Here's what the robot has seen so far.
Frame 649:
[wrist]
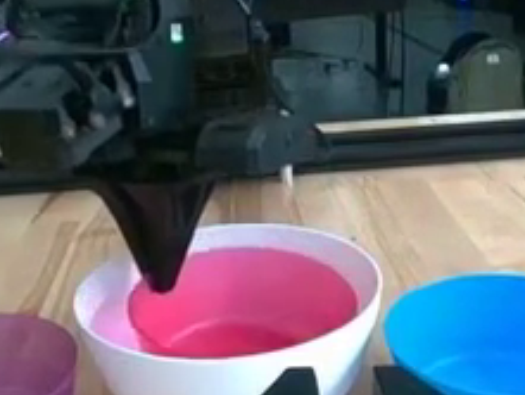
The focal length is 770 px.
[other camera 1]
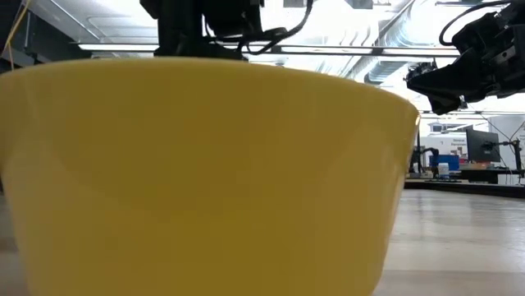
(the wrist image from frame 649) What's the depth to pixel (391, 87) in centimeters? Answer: 356.3 centimeters
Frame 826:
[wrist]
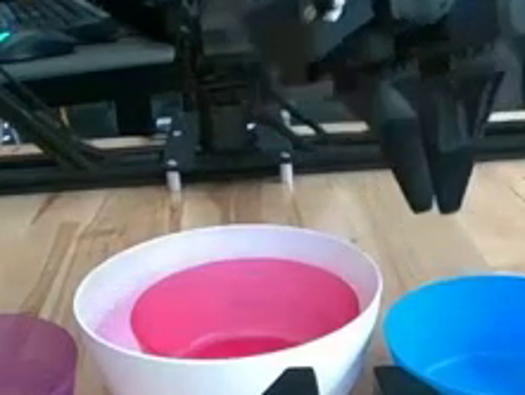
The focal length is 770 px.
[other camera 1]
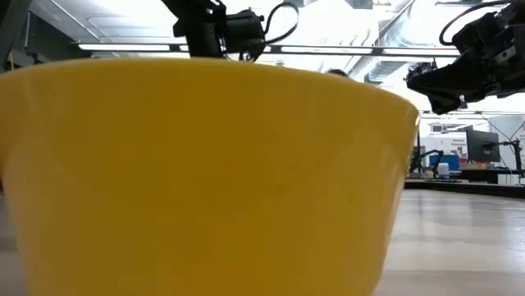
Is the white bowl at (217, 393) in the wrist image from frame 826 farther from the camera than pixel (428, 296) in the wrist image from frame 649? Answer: no
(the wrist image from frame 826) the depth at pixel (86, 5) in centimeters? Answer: 129.1 centimeters
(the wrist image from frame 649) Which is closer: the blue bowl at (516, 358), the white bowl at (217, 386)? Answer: the white bowl
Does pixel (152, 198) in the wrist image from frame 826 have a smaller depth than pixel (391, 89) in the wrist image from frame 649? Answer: yes
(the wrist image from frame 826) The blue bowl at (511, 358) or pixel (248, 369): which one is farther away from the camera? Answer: the blue bowl at (511, 358)
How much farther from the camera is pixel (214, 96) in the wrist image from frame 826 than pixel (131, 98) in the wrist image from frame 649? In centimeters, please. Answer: 39.4 centimeters
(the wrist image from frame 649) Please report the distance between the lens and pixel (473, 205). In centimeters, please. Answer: 65.2 centimeters
